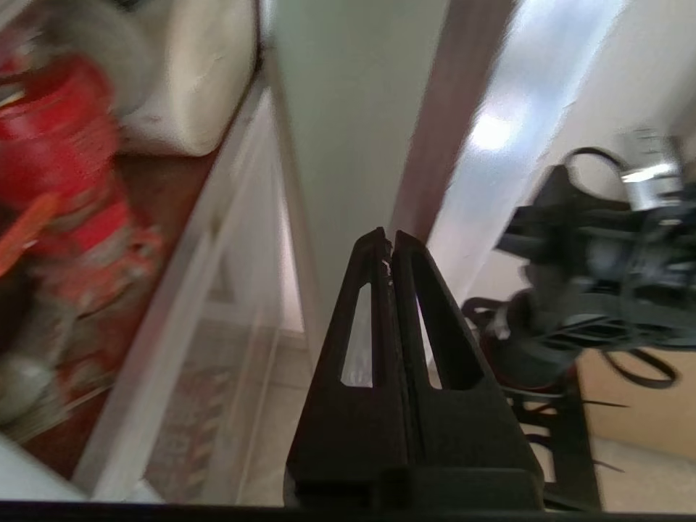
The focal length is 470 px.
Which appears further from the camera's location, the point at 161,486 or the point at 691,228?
the point at 161,486

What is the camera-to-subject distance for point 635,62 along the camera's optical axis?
2.085 feet

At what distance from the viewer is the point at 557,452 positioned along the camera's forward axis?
0.48 meters

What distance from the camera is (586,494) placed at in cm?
45.4

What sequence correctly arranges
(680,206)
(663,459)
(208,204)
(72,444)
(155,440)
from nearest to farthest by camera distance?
(680,206) → (72,444) → (155,440) → (208,204) → (663,459)

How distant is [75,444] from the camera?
0.36 m

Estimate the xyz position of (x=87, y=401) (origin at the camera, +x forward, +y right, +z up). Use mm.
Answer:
(380, -213, -114)

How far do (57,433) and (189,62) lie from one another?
1.184ft

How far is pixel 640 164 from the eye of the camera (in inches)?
11.53

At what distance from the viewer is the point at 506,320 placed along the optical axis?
466mm

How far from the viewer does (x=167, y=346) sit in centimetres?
42.9

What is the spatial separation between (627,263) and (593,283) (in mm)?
27

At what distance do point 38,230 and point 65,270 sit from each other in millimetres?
61

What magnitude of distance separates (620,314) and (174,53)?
45.0 centimetres

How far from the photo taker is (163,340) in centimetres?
42.1

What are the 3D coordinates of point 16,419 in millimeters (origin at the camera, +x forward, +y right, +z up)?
(360, -257, -123)

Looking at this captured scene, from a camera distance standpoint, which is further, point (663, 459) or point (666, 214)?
point (663, 459)

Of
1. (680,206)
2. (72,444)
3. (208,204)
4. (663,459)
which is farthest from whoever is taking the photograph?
(663,459)

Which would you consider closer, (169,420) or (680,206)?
(680,206)

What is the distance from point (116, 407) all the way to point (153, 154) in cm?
29.0

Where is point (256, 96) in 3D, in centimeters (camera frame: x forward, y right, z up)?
(66.6, -13.0, 23.2)

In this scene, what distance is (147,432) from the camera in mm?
411

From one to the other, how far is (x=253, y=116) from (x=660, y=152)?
49.3cm
